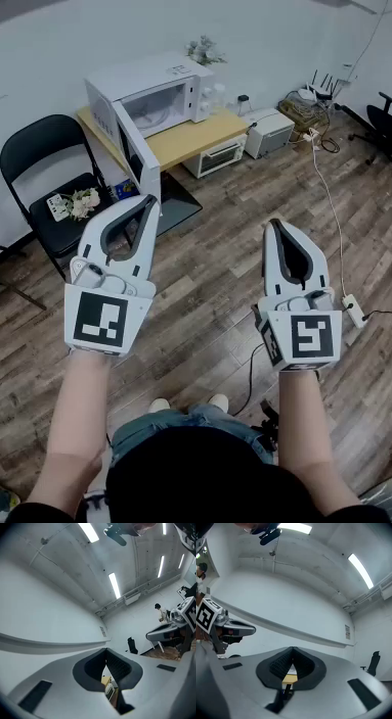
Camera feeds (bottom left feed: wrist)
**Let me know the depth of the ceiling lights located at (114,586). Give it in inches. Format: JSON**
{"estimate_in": 74.6}

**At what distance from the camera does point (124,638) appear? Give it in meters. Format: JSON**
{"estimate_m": 3.235}

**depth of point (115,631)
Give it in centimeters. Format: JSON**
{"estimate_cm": 359.7}

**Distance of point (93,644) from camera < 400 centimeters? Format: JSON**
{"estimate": true}

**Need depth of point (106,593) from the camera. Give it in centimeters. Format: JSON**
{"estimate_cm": 269.6}

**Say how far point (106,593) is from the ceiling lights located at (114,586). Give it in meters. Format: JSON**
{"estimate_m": 0.828}

